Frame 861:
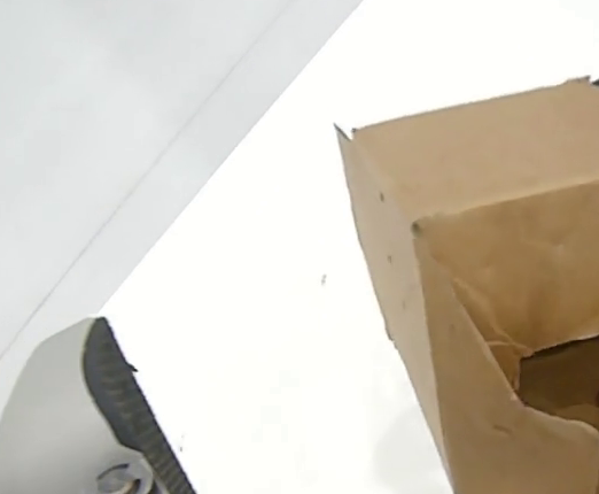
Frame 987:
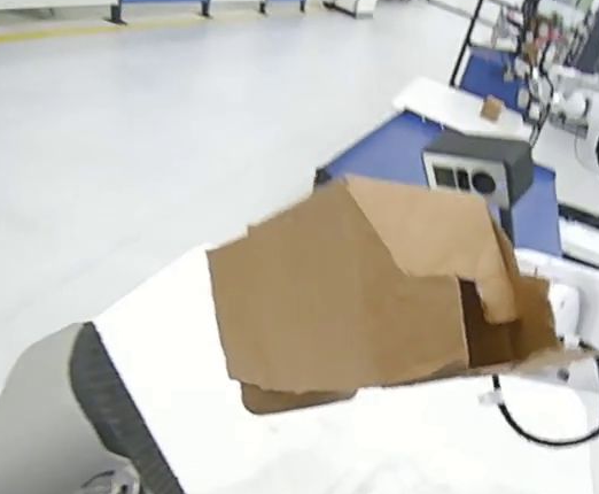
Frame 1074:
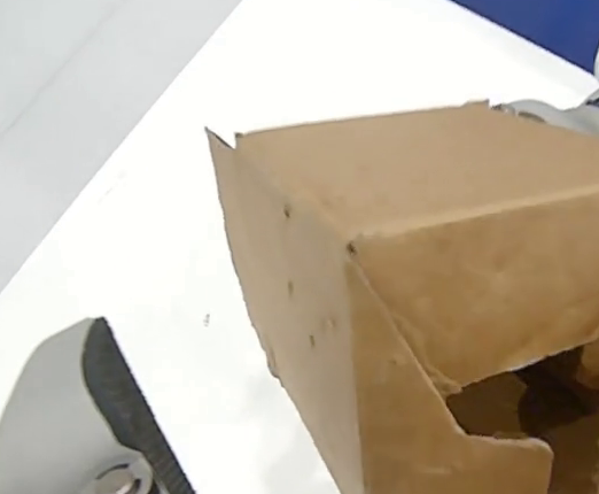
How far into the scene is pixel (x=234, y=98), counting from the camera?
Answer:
56.2 cm
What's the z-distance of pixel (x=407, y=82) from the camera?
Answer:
57.6 cm
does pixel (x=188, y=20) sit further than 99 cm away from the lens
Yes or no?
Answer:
yes
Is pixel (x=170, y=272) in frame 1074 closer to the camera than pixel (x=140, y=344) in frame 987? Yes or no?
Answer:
yes
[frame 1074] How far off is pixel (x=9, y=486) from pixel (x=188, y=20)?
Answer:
162.5 cm
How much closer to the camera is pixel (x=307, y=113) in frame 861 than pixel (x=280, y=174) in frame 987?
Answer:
248.2 cm
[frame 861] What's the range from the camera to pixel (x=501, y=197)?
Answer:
10.4 cm
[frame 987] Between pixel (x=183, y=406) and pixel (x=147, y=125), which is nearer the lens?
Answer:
pixel (x=183, y=406)
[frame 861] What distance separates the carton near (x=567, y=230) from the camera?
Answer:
10.6 cm
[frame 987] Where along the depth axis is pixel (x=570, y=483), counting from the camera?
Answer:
55.4 cm
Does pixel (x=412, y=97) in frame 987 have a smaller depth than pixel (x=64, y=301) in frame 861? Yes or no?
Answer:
no
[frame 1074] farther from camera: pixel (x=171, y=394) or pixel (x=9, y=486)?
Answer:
pixel (x=171, y=394)
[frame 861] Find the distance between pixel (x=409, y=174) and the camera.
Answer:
12.7 cm
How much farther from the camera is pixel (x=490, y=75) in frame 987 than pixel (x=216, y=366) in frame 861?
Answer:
252.6 cm
